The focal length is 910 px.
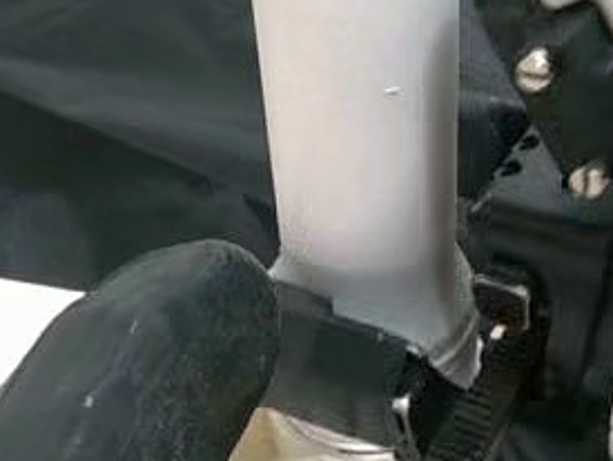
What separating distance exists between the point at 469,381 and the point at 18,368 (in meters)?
0.11

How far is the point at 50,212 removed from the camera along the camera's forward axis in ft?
0.98

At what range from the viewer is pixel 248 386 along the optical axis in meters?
0.10

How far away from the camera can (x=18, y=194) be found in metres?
0.31

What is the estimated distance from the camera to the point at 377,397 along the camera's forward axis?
0.499 feet

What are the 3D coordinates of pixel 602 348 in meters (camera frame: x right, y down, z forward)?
(0.055, 0.022, 0.163)

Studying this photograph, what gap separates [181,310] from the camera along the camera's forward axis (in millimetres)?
80

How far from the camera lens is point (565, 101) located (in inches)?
4.92

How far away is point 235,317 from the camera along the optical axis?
0.301 ft

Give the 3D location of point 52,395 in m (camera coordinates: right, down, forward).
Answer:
(-0.018, 0.012, 0.067)

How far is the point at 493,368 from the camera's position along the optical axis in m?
0.17

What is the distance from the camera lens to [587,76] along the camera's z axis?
0.398ft

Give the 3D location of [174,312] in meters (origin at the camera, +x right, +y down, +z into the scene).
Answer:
(-0.011, 0.007, 0.079)
